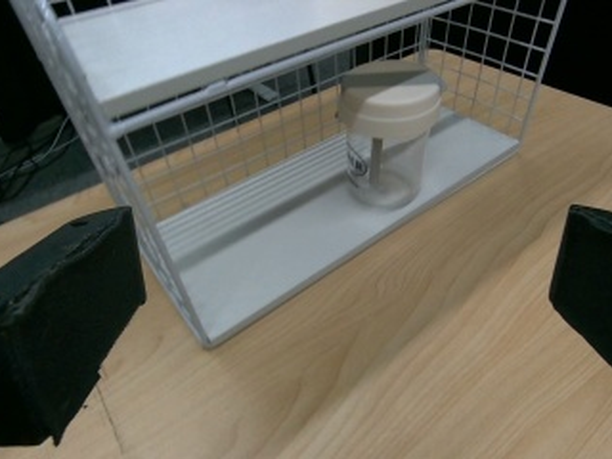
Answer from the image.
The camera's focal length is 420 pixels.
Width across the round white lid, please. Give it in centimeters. 7.7 cm
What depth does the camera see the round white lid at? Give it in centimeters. 32.0 cm
